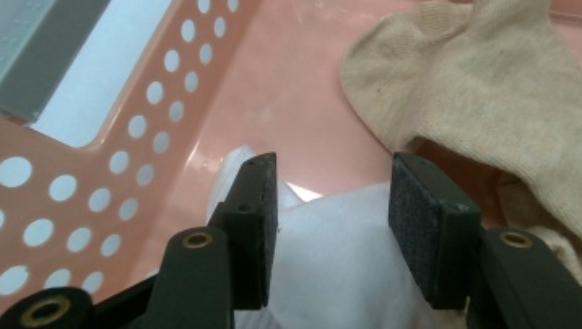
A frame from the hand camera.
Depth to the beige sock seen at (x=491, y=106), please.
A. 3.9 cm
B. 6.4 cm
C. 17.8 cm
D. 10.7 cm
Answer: D
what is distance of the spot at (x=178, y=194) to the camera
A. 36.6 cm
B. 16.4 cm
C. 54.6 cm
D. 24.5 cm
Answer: B
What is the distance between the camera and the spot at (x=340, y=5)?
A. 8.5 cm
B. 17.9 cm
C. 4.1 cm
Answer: B
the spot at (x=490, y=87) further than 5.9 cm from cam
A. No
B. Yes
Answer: B
